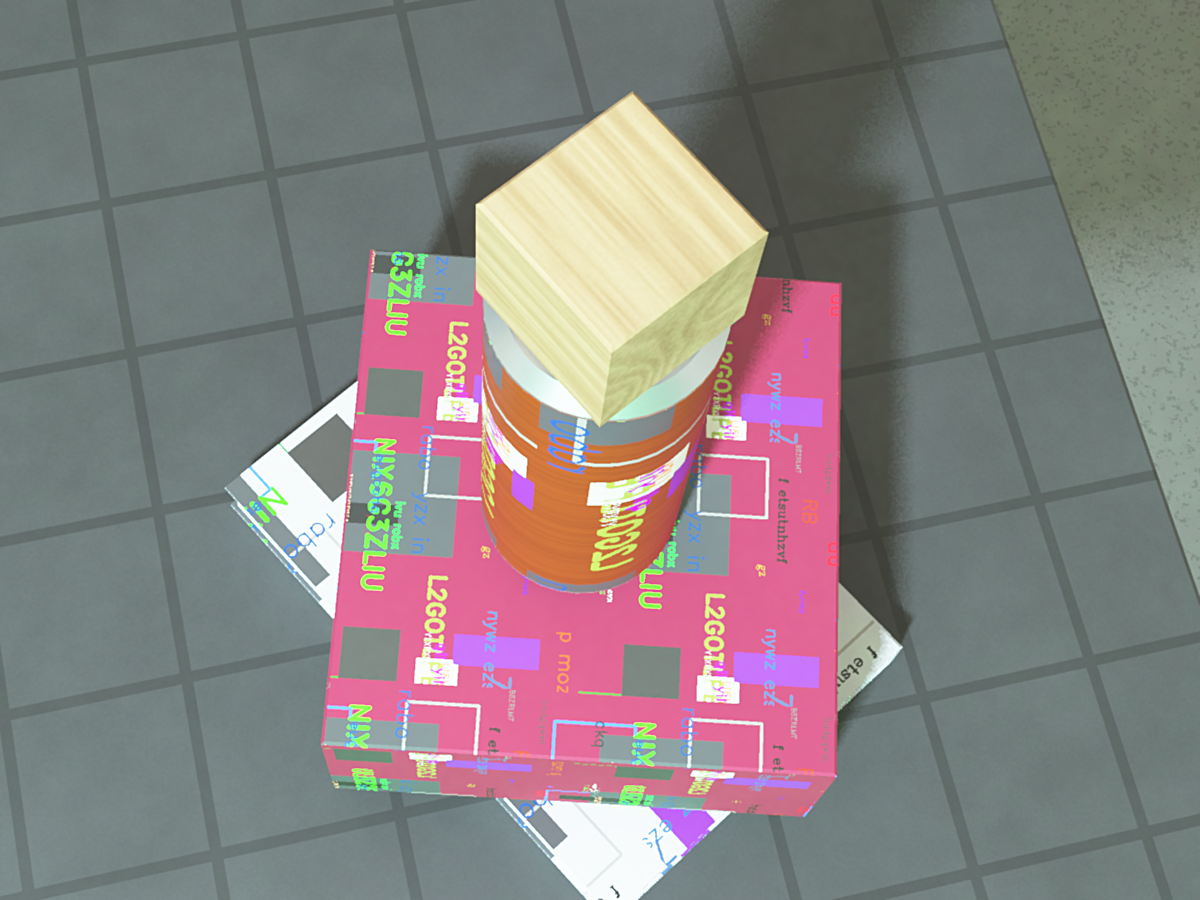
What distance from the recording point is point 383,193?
67.1 centimetres

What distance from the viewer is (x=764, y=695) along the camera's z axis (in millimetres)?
542

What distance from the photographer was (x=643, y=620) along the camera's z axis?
1.797 feet

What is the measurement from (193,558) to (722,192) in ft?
0.925

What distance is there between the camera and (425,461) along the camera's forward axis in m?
0.560

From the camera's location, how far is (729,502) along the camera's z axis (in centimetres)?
56.1

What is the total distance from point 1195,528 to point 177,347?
1180 millimetres

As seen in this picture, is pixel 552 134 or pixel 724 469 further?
pixel 552 134

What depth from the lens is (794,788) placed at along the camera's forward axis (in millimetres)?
553

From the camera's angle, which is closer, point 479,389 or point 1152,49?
point 479,389

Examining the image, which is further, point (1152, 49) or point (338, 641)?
point (1152, 49)

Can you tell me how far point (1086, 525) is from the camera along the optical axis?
64.4cm

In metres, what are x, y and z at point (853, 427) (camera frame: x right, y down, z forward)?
(0.080, -0.007, 0.651)

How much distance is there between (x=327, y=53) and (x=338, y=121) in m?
0.026

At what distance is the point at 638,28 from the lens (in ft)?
2.292

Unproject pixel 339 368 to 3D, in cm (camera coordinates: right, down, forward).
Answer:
(-8.2, -2.6, 64.8)

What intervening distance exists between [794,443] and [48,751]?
0.772ft

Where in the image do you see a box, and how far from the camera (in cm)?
[623,662], 54.3 cm
